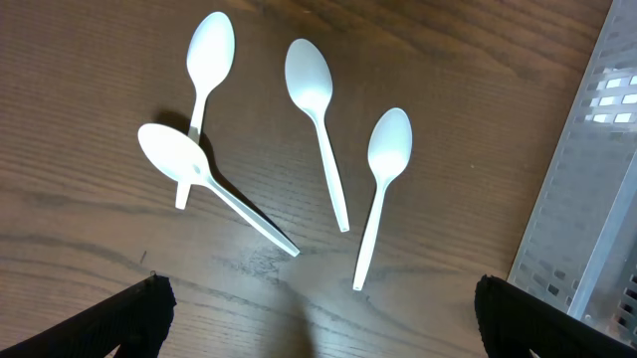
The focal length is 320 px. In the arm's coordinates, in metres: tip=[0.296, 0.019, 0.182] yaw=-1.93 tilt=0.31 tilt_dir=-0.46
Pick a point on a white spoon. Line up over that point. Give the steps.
White spoon: pixel (309, 79)
Going straight down, the gripper lands at: (312, 185)
Gap right in the picture ~ -0.004 m
Gap up in the picture ~ 0.090 m
Picture right, in the arm's axes = (cos(yaw), sin(yaw)) = (cos(-1.93), sin(-1.93)) = (-0.352, -0.936)
Picture up, in the arm's axes = (-sin(yaw), cos(yaw)) = (0.936, -0.352)
Move = gap right * picture right + gap up * picture up = -0.004 * (-0.352, -0.936) + 0.090 * (0.936, -0.352) = (0.086, -0.028) m
Goal = tip + move = (0.296, 0.019) + (0.086, -0.028) = (0.382, -0.009) m
Distance to move = sqrt(0.086**2 + (-0.028)**2) = 0.090 m
Lined up before the move (within 0.02 m)? 0.090 >= 0.02, so no
